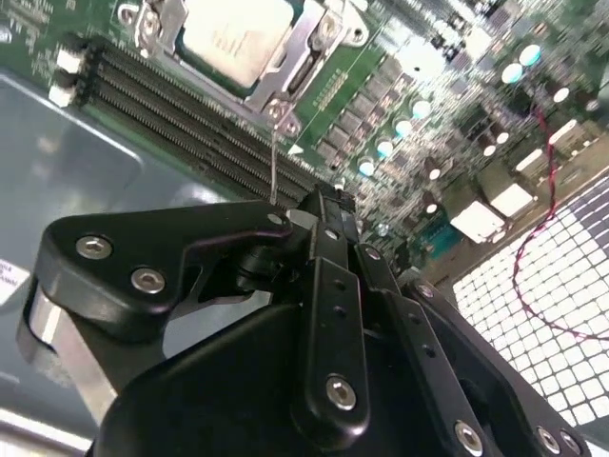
Q1. What's the distance from my viewpoint to the cpu at <233, 39>? A rough figure will do. Tell me briefly.
A1. Estimated at 17 centimetres.

Q2. Verify: the spot at pixel <80, 52> has smaller depth from the camera than the spot at pixel <304, 240>. True or false?
A2. False

Q3. Is the spot at pixel <25, 62> less than 9.3 centimetres from the camera? True or false?
A3. False

Q4. Depth check: which is nearer the camera, the spot at pixel <605, 170> or the spot at pixel <297, 213>? Answer in a sentence.
A4. It's the spot at pixel <297, 213>.

